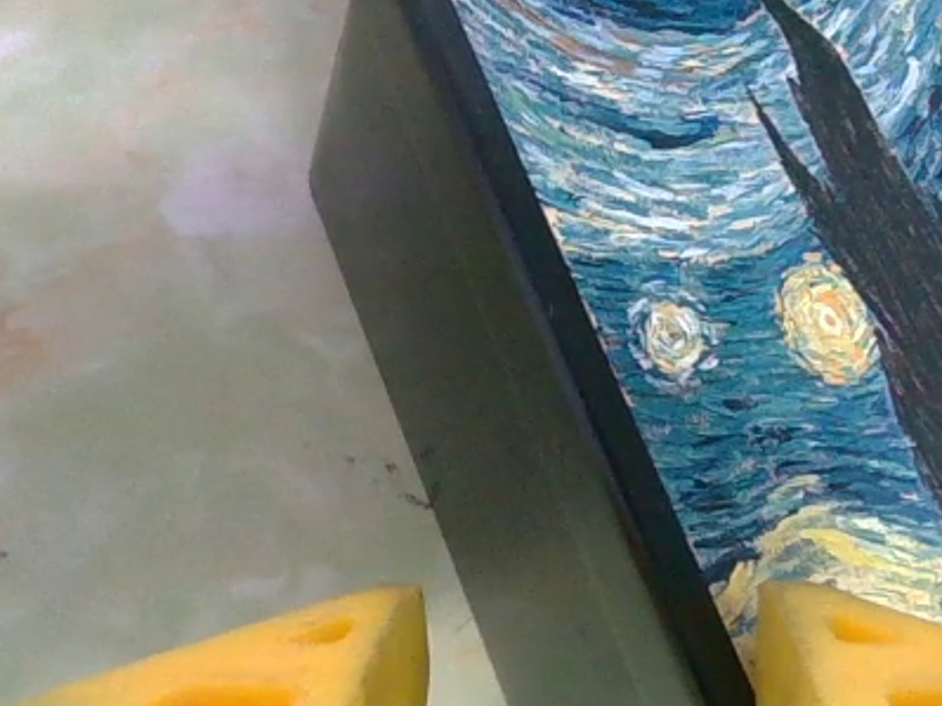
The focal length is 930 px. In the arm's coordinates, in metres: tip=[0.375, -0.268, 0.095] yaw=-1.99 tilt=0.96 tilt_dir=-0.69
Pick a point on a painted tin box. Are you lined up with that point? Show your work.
Painted tin box: at (825, 166)
Spot straight below the gripper: (586, 572)
Offset right in the picture ≈ 0.030 m
Offset up in the picture ≈ 0.052 m
Picture right, in the arm's axes = (cos(yaw), sin(yaw)) = (cos(-1.99), sin(-1.99)) = (-0.407, -0.913)
Picture up, in the arm's axes = (-sin(yaw), cos(yaw)) = (0.913, -0.407)
Move = offset right * picture right + offset up * picture up = 0.030 * (-0.407, -0.913) + 0.052 * (0.913, -0.407) = (0.035, -0.049) m
Target = tip + move = (0.375, -0.268) + (0.035, -0.049) = (0.410, -0.317) m
Length of the move = sqrt(0.035^2 + (-0.049)^2) = 0.060 m
Lined up (within 0.02 m)? 0.060 >= 0.02, so no
